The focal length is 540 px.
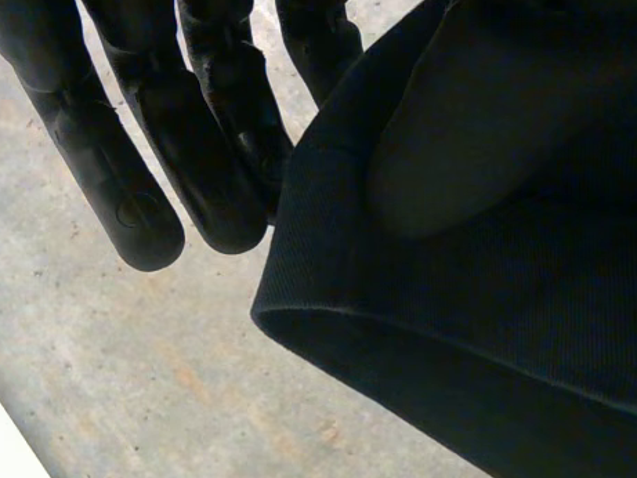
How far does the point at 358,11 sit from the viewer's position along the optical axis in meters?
0.82

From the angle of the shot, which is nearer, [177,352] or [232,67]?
[232,67]

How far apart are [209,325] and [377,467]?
28.9 cm

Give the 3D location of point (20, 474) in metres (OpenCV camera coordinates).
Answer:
(-0.380, 0.300, 0.658)

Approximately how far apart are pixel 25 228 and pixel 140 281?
19.7 cm

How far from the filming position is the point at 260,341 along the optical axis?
730mm

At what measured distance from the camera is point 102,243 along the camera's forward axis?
2.524 feet

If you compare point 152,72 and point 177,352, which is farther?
point 177,352

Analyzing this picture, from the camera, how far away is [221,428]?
699 millimetres

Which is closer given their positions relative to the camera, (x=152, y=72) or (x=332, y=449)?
(x=152, y=72)

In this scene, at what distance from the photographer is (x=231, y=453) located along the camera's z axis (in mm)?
690

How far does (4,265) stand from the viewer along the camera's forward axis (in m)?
0.77

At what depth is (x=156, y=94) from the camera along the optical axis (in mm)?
134

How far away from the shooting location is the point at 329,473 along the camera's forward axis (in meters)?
0.68

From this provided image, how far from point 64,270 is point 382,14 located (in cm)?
59.7

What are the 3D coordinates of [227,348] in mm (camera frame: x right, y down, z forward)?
(-124, 149, 727)

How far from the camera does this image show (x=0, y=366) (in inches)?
28.69

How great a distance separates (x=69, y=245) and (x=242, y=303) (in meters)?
0.27

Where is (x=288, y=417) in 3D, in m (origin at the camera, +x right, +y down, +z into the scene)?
(-0.040, 0.235, 0.701)

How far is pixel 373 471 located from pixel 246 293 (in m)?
0.29

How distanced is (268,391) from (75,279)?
1.052 ft
